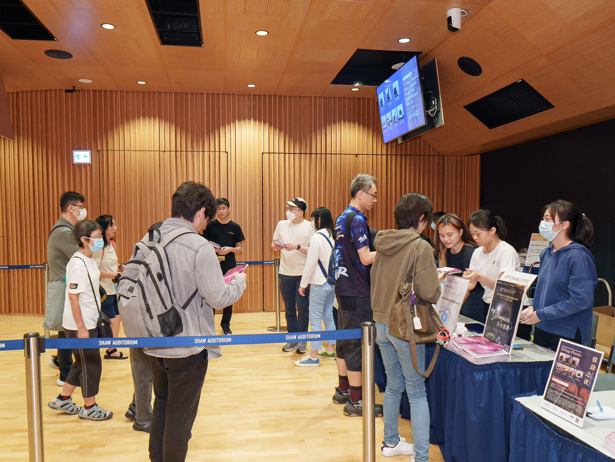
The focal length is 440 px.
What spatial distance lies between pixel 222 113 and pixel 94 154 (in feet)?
7.56

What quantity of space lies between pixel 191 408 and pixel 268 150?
599 cm

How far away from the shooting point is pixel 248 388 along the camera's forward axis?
4.09m

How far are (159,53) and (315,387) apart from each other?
4.65 meters

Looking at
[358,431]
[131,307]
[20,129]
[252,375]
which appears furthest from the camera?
[20,129]

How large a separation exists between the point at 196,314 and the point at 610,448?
1.82 m

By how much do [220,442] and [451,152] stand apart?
6704 millimetres

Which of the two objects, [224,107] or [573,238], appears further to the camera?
[224,107]

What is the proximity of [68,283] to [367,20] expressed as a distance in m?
4.07

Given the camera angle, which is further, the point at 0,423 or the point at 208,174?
the point at 208,174

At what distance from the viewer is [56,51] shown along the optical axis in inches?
224

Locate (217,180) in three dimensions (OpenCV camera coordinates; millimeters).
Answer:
(-1582, -887, 7667)

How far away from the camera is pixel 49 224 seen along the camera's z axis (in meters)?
7.39

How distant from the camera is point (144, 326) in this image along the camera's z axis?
223cm

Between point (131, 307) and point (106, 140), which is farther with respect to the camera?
point (106, 140)

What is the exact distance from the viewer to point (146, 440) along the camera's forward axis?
3078 millimetres

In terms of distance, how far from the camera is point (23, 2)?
4443 millimetres

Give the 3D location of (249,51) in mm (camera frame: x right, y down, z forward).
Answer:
(-767, -2335, 5796)

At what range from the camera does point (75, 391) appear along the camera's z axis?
12.7ft

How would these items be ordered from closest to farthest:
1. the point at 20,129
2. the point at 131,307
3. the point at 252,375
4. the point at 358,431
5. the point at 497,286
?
the point at 131,307, the point at 497,286, the point at 358,431, the point at 252,375, the point at 20,129

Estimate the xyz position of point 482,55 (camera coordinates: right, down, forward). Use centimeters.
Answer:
(204, -205, 535)

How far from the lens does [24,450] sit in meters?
2.92

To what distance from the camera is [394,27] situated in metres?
5.18
